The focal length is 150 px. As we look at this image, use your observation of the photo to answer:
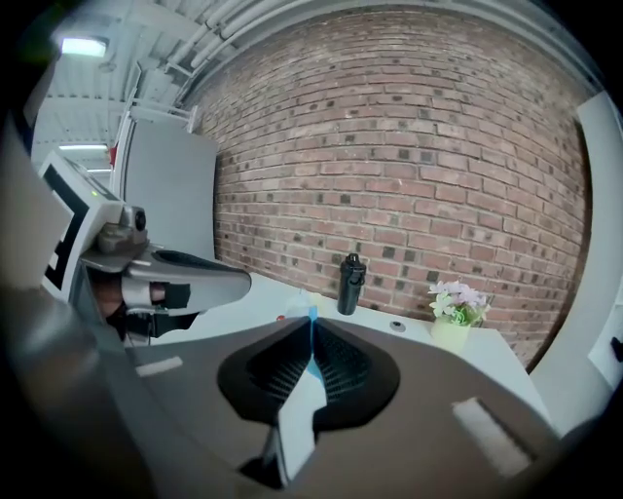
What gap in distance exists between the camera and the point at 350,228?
52.9cm

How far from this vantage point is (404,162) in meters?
0.405

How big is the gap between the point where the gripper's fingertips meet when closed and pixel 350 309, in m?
0.426

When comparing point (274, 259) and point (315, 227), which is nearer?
point (315, 227)

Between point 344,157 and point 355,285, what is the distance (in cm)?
45.3

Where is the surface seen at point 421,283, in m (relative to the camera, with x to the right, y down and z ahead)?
(0.385, 0.125, 0.454)

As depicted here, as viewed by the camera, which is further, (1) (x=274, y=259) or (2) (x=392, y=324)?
(1) (x=274, y=259)

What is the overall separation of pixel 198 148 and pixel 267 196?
1.681 feet

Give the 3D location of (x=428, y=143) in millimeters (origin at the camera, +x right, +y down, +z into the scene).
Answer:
(383, -350, 353)

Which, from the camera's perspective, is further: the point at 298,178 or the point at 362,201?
the point at 298,178

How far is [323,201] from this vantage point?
1.811ft

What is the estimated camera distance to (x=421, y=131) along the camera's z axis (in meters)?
0.352

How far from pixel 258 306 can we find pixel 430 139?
83.9 centimetres

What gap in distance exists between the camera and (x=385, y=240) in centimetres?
48.4

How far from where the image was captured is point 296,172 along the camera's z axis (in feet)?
1.883

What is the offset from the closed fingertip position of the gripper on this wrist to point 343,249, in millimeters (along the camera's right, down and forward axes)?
(118, -51, 449)

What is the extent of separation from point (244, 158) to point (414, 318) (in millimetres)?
1099

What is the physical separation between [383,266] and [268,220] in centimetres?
54.3

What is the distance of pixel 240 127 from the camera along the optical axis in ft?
2.157

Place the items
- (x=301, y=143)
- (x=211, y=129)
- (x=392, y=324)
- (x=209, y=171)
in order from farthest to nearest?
(x=211, y=129) → (x=209, y=171) → (x=301, y=143) → (x=392, y=324)

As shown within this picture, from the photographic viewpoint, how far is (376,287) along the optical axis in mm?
527

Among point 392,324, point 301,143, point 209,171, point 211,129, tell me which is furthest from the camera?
point 211,129

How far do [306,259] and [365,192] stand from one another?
36.0 centimetres

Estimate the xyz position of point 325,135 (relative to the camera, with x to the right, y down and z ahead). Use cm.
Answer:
(4.5, -44.1, 49.3)

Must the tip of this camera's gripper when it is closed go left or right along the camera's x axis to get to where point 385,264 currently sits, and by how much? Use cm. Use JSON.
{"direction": "right", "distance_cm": 26.7}

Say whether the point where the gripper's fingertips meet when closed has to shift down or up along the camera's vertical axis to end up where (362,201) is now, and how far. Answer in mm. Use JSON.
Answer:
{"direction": "up", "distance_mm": 220}

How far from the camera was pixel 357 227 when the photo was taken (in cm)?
51.8
